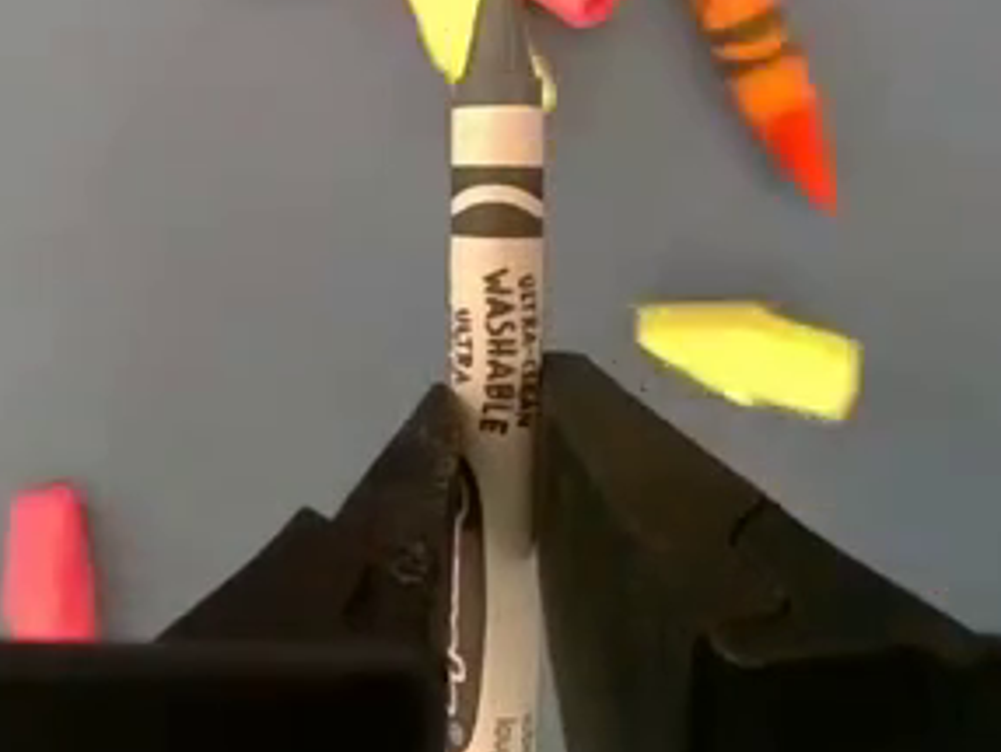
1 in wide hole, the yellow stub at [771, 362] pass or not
Yes
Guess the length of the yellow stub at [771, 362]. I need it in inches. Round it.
1
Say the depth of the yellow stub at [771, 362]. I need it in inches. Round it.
5
